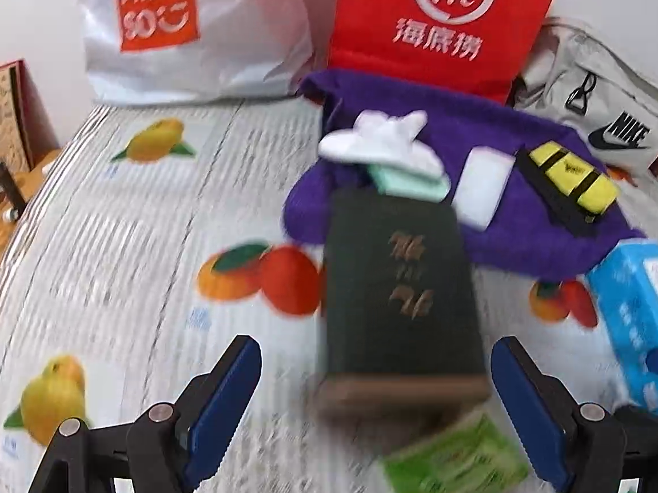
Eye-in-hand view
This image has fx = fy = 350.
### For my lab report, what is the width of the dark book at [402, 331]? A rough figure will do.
0.07 m

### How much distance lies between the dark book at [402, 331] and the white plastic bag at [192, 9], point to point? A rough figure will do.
0.28 m

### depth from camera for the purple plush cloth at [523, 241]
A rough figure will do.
0.25 m

